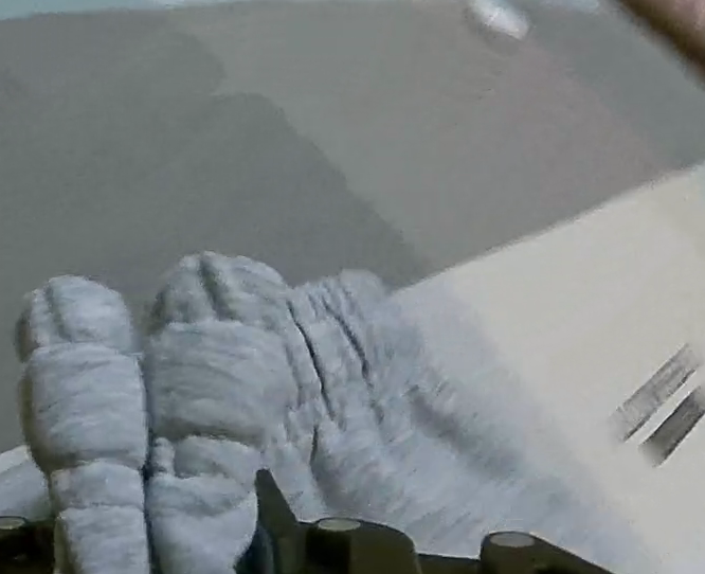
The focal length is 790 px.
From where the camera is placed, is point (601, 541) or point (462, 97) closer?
point (601, 541)

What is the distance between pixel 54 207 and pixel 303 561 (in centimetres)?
23.1

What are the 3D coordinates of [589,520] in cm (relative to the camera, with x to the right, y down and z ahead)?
(9.9, 9.2, 29.9)

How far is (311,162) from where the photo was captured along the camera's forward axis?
0.382m

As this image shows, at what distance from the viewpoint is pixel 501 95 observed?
542 millimetres

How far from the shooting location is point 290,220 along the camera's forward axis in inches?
13.54

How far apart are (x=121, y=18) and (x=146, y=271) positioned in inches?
7.86

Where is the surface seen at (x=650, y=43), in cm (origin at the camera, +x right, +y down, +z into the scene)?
(37.1, -28.7, 87.2)

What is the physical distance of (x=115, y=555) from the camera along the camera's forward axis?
0.088m

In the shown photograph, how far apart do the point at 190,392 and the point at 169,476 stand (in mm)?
12

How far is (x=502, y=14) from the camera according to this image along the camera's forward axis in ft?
2.056

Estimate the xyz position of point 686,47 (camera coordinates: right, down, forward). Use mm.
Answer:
(435, -296, 901)

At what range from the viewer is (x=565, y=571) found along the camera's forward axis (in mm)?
87

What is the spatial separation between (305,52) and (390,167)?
0.108m

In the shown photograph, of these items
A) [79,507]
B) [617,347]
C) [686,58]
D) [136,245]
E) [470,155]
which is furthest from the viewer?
[686,58]

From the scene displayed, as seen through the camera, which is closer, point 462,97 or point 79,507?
point 79,507

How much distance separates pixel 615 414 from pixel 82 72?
30.5 cm

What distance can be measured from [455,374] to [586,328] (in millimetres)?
104

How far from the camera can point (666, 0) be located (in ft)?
2.918

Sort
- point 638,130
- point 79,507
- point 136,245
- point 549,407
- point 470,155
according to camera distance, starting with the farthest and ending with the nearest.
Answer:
1. point 638,130
2. point 470,155
3. point 549,407
4. point 136,245
5. point 79,507

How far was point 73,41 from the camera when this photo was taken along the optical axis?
0.379 meters

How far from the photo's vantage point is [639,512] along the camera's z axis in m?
0.318

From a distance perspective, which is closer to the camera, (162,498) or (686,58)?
(162,498)
